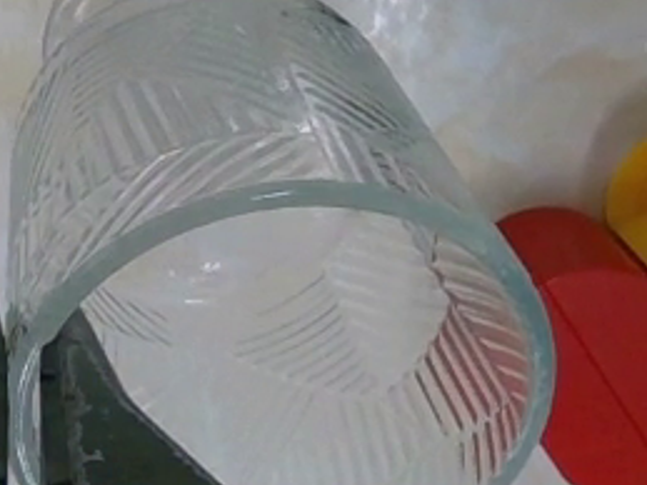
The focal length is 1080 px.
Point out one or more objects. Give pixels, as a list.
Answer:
- ribbed wine glass [243,188]

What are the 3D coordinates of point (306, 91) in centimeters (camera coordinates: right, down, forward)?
(-0.3, -1.9, 14.0)

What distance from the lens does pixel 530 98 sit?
0.260 meters

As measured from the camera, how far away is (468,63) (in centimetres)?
25.4

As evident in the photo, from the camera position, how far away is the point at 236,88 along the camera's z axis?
13.9cm

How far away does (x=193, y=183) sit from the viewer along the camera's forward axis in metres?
0.121

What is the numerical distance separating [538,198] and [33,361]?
0.581 ft

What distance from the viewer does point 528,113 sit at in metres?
0.262

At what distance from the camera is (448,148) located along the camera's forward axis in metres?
0.263

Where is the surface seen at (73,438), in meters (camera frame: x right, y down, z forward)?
(-0.021, 0.017, 0.092)

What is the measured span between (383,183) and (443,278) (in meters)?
0.034

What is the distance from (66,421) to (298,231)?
0.262 ft

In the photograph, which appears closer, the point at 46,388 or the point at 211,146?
the point at 46,388

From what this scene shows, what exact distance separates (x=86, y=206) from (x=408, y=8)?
137 mm

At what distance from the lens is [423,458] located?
0.493 ft

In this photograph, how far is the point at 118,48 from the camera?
157 mm
